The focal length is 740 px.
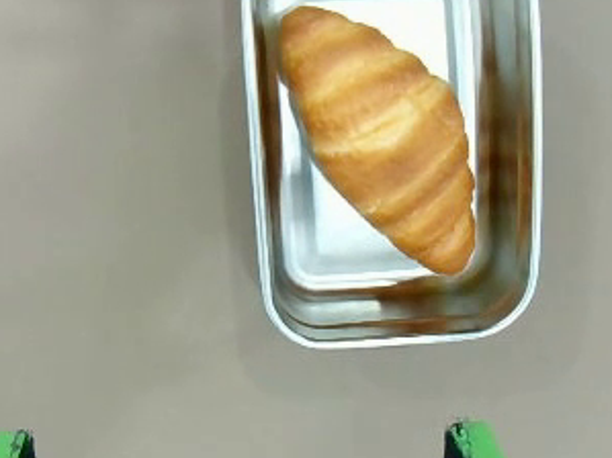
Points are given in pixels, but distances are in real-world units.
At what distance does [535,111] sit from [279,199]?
13.1 centimetres

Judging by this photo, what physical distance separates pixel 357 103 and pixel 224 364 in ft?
0.531

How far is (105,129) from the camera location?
356mm

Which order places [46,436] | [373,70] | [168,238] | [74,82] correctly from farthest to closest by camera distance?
[46,436] → [168,238] → [74,82] → [373,70]

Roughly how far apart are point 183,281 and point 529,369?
200 mm

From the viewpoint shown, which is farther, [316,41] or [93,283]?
[93,283]

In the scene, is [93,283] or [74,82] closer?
[74,82]

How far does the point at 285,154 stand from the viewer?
1.193ft

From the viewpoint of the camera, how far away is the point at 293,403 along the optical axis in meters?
0.401

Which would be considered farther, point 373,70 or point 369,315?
point 369,315

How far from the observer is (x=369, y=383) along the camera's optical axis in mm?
401

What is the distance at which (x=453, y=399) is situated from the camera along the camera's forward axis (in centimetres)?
40.7

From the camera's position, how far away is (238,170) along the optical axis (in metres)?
0.366

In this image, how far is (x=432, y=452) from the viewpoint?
415mm

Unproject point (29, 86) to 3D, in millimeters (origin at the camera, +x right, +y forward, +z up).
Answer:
(-136, 348, 72)

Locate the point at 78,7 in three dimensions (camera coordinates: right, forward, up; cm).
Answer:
(-10.9, 34.0, 10.9)

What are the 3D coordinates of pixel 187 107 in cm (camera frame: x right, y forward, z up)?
(-5.7, 35.6, 6.0)

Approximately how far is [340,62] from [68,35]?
135 mm

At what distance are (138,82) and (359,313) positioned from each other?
0.160 metres

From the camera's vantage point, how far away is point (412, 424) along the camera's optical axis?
41.0 cm

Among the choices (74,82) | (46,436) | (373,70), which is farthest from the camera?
(46,436)

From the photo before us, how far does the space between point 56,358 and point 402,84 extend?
232 millimetres

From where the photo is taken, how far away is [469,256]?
353 millimetres
